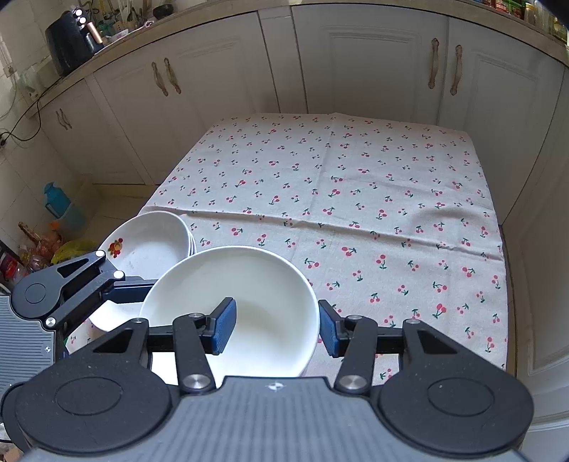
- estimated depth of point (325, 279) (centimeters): 29.4
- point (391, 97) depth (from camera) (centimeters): 59.0
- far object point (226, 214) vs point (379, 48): point (379, 48)
